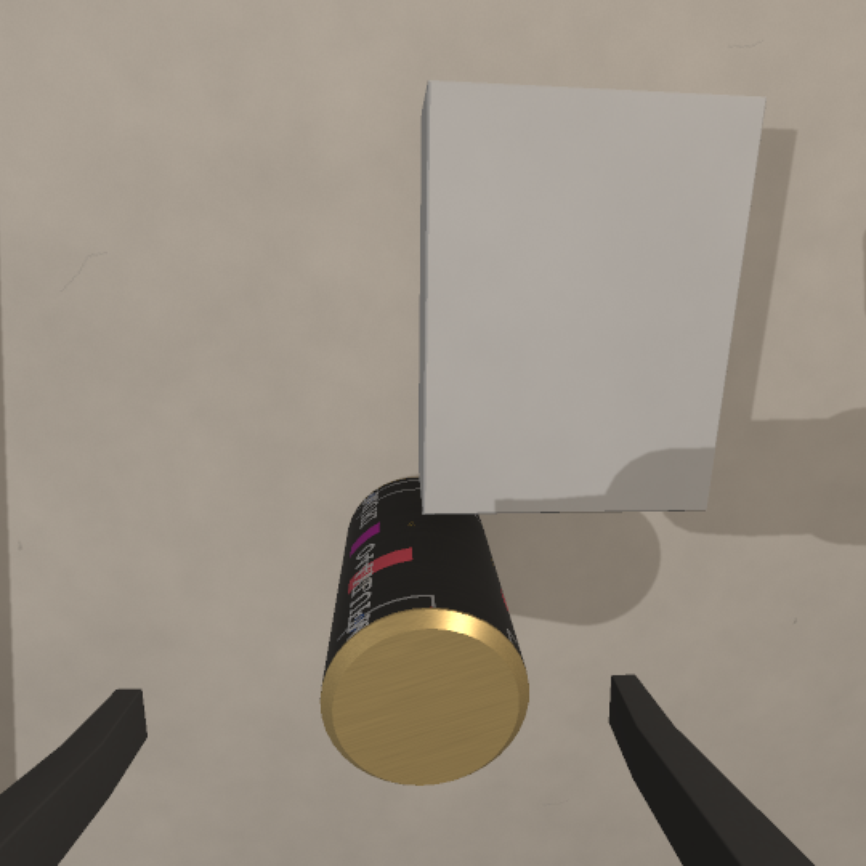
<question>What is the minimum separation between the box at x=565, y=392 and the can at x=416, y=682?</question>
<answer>approximately 4 millimetres</answer>
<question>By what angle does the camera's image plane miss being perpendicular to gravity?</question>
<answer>approximately 17 degrees</answer>
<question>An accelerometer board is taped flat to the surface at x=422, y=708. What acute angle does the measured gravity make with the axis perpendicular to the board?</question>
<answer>approximately 0 degrees</answer>
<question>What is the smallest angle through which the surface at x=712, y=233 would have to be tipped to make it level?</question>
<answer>approximately 0 degrees</answer>
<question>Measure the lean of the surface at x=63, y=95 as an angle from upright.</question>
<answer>approximately 90 degrees</answer>
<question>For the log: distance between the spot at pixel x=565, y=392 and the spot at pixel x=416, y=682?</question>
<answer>approximately 114 millimetres</answer>
